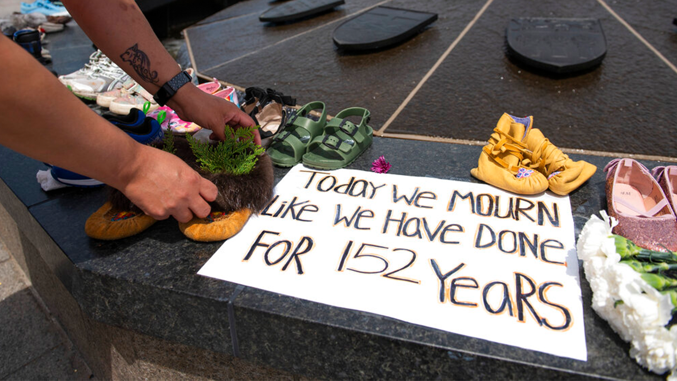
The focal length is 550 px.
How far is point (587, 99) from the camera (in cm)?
101.4
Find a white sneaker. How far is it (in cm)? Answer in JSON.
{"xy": [95, 77], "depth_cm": 121.4}
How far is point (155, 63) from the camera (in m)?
0.754
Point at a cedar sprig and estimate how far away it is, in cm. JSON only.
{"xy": [228, 152], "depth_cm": 74.3}
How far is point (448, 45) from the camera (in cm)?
121.3
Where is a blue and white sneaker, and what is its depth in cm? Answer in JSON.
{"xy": [126, 124], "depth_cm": 83.8}
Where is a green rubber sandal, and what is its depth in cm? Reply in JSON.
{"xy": [340, 141], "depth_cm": 88.2}
